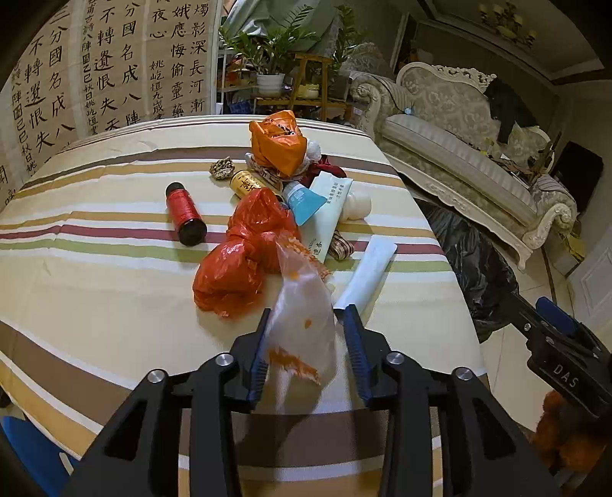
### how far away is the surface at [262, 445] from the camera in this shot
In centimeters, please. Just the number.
8.6

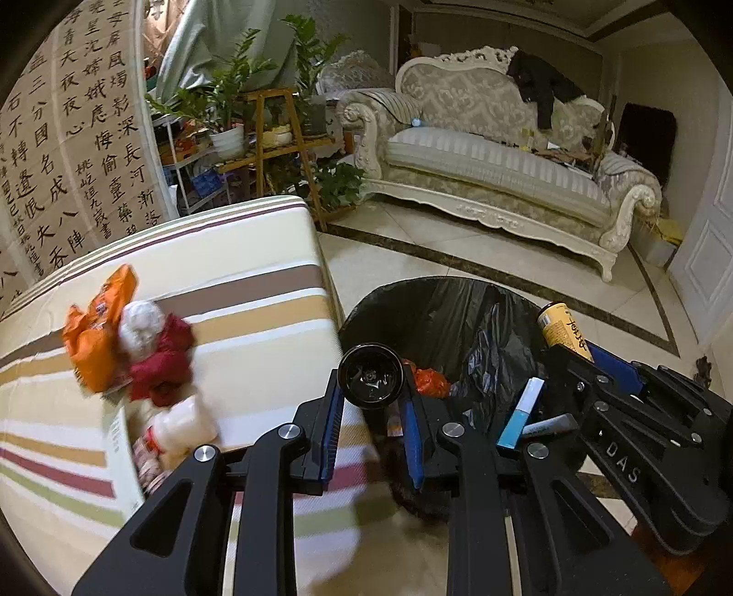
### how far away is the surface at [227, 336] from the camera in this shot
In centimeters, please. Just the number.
17.6

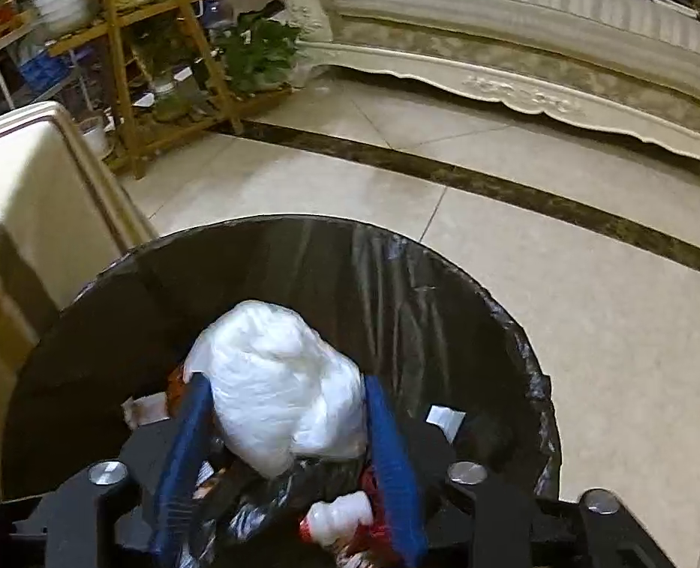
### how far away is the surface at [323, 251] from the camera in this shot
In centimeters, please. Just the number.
29.0

